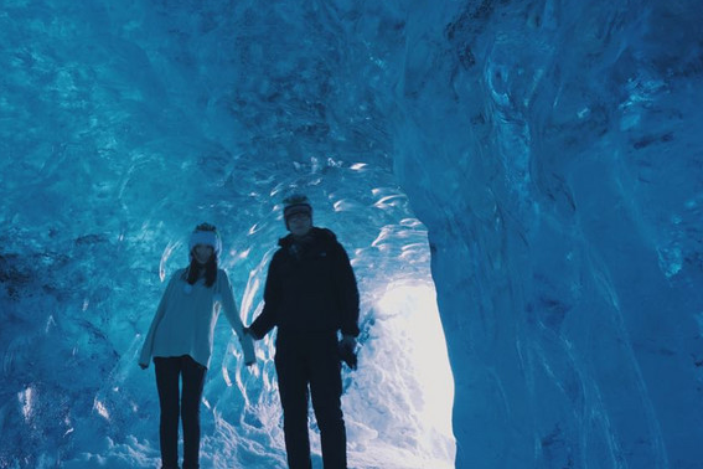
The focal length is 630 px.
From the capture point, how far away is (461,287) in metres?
3.73

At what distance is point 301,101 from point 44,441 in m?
3.16

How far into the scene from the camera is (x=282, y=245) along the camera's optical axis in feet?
12.8

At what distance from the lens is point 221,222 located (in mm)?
6248

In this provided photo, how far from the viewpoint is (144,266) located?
5688 mm

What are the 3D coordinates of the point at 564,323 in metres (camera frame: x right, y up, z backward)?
(0.81, -0.33, -2.72)

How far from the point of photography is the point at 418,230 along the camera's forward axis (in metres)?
8.01

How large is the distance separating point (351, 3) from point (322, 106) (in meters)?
1.28

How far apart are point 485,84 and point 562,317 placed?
3.47 feet

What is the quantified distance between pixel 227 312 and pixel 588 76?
2618 mm

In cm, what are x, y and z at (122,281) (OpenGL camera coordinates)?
(-207, -42, -551)

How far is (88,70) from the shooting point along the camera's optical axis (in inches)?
163

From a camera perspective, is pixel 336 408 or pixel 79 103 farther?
pixel 79 103

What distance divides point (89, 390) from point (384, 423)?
5.20m

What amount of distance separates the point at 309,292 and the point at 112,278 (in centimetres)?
253

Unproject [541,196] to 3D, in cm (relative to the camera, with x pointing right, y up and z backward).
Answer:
(76, 17, -277)

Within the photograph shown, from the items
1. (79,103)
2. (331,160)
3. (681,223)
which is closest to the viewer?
(681,223)

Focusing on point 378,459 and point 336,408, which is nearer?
point 336,408

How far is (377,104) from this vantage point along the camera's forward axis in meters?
4.87

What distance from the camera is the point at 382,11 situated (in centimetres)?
394

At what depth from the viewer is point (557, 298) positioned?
2.75 meters

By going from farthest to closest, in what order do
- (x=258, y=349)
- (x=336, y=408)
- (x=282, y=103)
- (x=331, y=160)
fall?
(x=258, y=349) → (x=331, y=160) → (x=282, y=103) → (x=336, y=408)

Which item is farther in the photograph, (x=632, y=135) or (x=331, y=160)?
(x=331, y=160)
